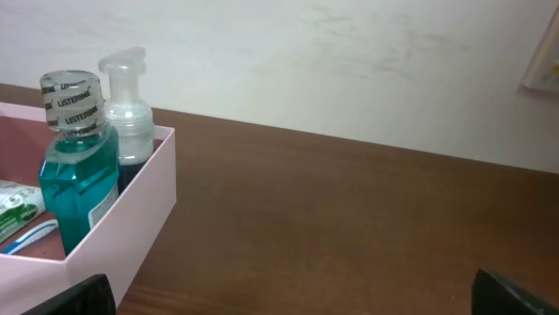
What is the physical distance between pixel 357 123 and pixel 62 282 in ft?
1.692

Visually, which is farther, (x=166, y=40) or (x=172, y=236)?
(x=166, y=40)

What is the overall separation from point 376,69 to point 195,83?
0.310 metres

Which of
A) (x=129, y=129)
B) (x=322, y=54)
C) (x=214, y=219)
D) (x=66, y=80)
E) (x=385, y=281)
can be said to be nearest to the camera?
(x=66, y=80)

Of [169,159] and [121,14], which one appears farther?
[121,14]

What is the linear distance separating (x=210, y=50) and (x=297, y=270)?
1.333 feet

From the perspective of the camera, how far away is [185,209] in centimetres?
38.8

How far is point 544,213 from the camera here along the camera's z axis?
488 millimetres

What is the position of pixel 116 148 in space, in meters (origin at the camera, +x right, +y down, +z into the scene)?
(-0.116, -0.006, 0.245)

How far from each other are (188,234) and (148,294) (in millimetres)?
80

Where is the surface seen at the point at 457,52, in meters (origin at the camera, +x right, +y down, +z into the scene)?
(0.280, -0.165, 0.547)

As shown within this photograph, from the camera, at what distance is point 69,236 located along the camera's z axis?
0.739 ft

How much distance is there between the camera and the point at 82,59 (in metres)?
0.614

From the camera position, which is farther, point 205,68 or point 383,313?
point 205,68

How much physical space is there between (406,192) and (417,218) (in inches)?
2.37

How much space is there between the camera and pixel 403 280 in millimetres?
337

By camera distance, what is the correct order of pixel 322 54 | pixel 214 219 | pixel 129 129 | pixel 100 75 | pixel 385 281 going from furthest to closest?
pixel 100 75, pixel 322 54, pixel 214 219, pixel 385 281, pixel 129 129

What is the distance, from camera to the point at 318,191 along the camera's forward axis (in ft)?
1.509

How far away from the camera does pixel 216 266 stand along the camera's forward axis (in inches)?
12.68

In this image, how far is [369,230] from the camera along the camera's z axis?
401 millimetres

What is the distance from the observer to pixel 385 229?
1.336 ft

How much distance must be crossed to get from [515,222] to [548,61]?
26.5 cm

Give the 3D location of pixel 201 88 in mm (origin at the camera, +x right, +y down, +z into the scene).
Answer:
(-139, -123, 617)
